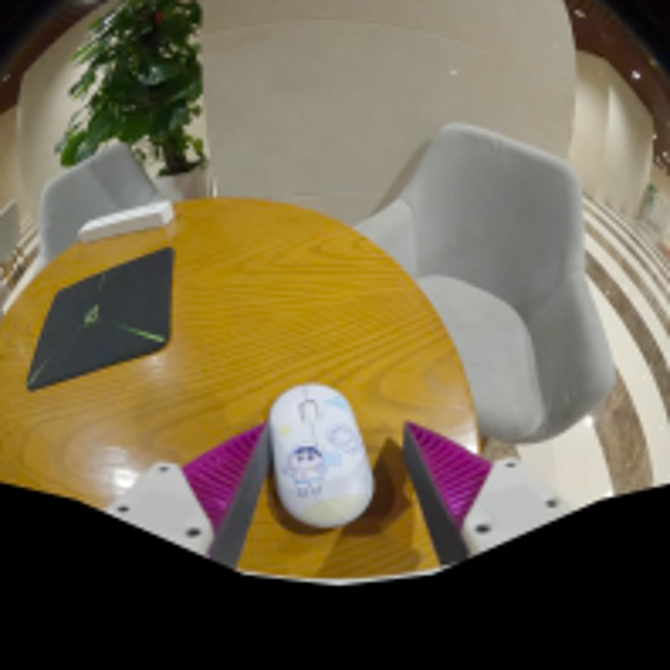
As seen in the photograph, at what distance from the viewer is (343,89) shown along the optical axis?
0.64 m

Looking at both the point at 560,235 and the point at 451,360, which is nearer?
the point at 451,360

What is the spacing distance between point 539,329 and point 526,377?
166mm

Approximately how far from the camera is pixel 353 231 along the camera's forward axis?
39.5 cm

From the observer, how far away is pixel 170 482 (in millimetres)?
88

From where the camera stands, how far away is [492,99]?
64.8 cm

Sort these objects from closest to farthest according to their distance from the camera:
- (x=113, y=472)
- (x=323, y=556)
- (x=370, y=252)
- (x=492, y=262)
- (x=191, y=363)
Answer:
(x=323, y=556), (x=113, y=472), (x=191, y=363), (x=370, y=252), (x=492, y=262)

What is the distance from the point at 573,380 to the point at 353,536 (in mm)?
571

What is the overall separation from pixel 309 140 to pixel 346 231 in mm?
582

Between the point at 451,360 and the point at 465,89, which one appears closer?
the point at 451,360

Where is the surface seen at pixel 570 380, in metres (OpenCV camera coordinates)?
(0.494, 0.106, 0.470)

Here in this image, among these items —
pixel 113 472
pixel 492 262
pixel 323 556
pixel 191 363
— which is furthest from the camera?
pixel 492 262

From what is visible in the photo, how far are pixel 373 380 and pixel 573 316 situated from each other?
2.049 ft

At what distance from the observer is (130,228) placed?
418mm

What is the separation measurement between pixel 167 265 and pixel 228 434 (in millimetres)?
259

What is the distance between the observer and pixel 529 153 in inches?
22.95

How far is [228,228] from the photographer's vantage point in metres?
0.41

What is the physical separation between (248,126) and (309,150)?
0.21 meters

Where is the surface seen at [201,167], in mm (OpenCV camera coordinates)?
(-834, -1019, 1478)

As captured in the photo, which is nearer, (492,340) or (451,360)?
(451,360)

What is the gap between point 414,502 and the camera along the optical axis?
17.3 centimetres

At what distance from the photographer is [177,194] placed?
1.47 m

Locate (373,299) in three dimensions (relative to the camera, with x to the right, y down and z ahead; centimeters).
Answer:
(4.0, -3.7, 30.5)
